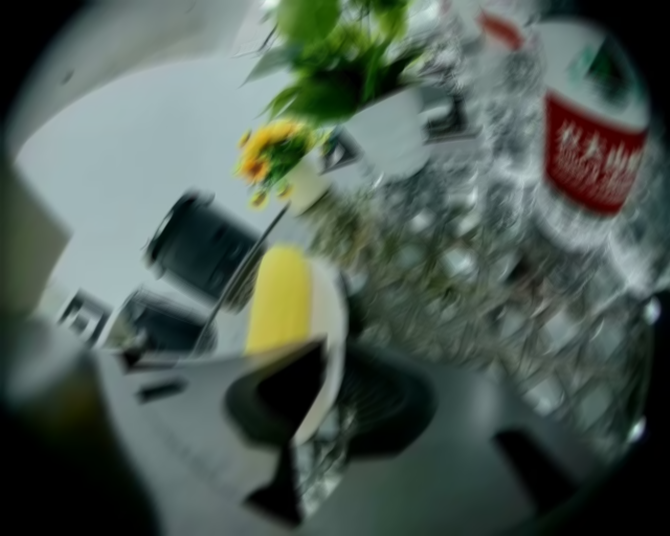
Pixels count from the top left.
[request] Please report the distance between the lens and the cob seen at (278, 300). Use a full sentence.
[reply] The camera's distance to the cob seen at (278, 300) comes out to 0.131 m.
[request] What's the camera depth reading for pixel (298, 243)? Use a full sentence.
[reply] The picture puts pixel (298, 243) at a depth of 0.264 m.
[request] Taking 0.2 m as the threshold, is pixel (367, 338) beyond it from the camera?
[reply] No.
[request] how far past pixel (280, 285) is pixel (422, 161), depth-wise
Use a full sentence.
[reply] Pixel (422, 161) is farther from the camera than pixel (280, 285) by 0.031 m.
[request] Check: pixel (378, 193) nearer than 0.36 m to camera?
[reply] Yes.
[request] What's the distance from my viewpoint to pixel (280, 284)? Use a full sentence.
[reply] The depth at pixel (280, 284) is 0.135 m.
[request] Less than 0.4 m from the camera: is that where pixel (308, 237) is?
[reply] Yes.
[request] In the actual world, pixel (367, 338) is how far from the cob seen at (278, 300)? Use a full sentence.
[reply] The real-world distance between pixel (367, 338) and the cob seen at (278, 300) is approximately 0.082 m.
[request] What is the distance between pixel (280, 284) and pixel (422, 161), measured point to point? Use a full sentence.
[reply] Between pixel (280, 284) and pixel (422, 161), the distance is 0.221 m.
